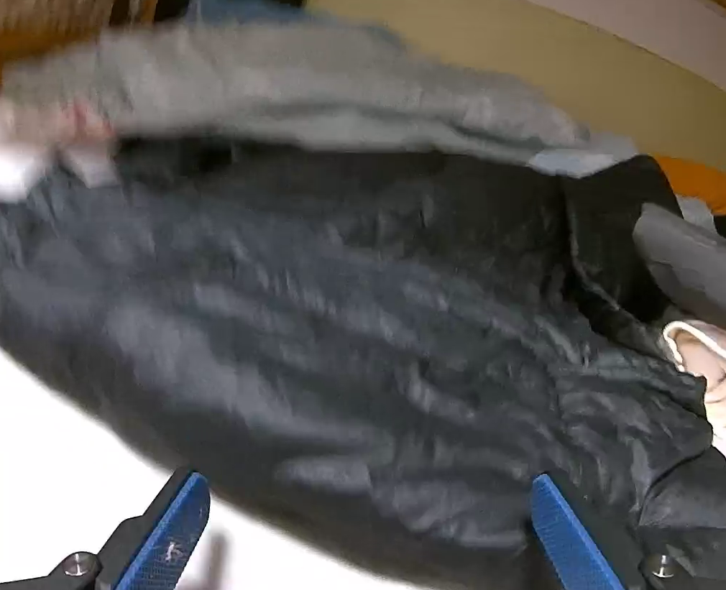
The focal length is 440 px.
The range from the camera to pixel (438, 14) is 40 inches.
Pixel (365, 232) sits 14 inches from the camera.
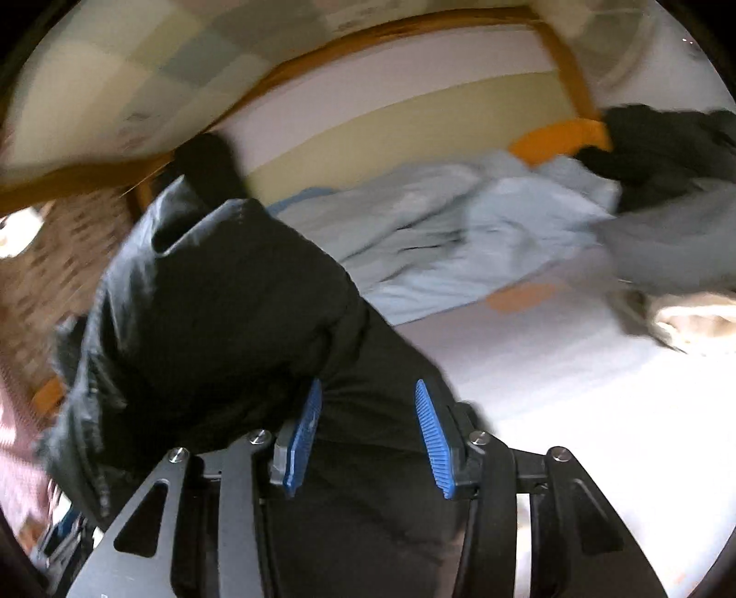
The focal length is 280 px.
The range from the camera to the jacket located at (229, 298) is 3 inches.
Pixel (523, 190) sits 21 inches from the camera.
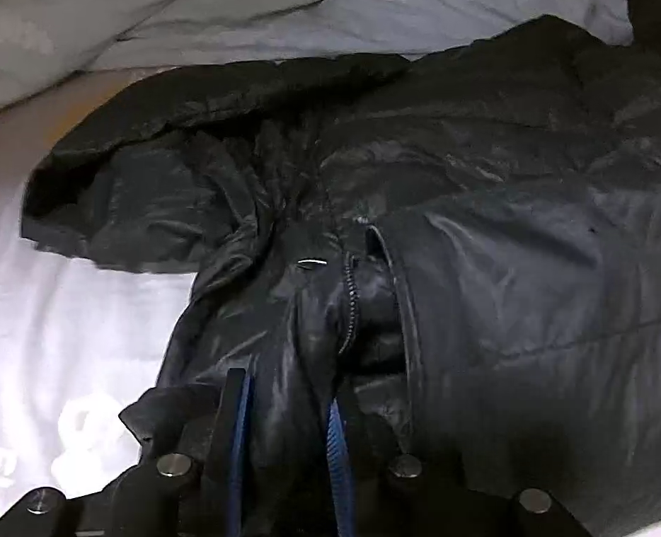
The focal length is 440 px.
The range from the camera to pixel (185, 509) is 3 inches.
Pixel (156, 201) sits 9 inches from the camera.
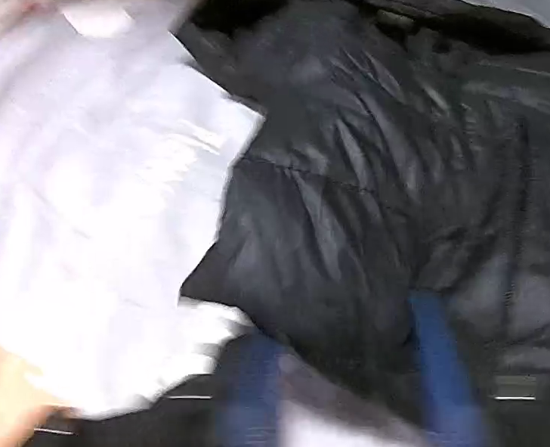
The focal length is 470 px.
The range from the camera to pixel (495, 79) is 10 inches.
Pixel (463, 341) sits 4 inches from the camera.
